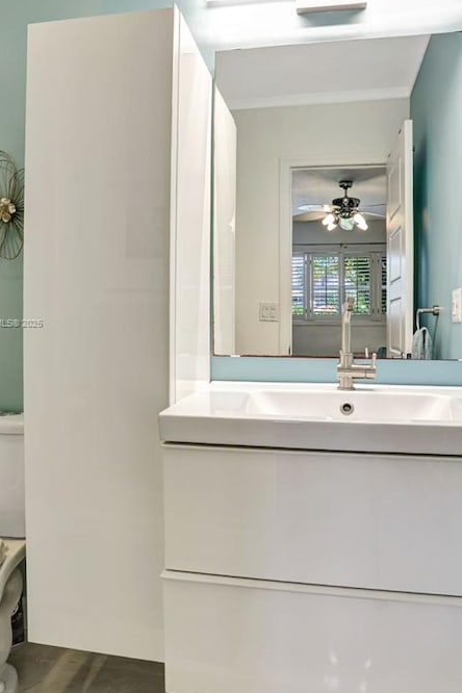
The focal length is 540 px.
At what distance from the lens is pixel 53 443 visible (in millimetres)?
1426

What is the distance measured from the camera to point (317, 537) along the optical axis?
1.12 meters

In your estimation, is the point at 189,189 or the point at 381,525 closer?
the point at 381,525

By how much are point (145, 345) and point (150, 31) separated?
0.78 metres

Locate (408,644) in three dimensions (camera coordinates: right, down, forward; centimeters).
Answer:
(36, 59, 109)

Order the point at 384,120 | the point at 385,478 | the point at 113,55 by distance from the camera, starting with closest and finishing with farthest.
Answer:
the point at 385,478
the point at 113,55
the point at 384,120

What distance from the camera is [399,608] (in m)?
1.09

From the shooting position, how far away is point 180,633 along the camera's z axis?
3.97ft

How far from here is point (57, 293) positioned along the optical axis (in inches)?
54.8

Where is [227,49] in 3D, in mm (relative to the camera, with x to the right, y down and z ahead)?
(-11, -962, 1693)

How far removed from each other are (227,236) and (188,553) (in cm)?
95

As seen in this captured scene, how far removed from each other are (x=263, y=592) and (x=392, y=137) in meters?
1.29

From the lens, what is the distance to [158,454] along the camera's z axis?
53.6 inches

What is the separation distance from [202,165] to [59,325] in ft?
2.13

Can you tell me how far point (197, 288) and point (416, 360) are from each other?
2.28ft

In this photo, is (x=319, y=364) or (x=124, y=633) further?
(x=319, y=364)

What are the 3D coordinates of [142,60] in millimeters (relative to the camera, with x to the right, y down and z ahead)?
(-222, -715, 1314)

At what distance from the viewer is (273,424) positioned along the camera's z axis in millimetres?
1122

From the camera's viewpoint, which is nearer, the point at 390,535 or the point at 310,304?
the point at 390,535

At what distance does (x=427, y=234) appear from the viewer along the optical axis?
1.57 metres

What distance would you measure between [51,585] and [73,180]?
1058 mm

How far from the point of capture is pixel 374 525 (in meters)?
1.09

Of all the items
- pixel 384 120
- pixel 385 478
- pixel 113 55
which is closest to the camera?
pixel 385 478
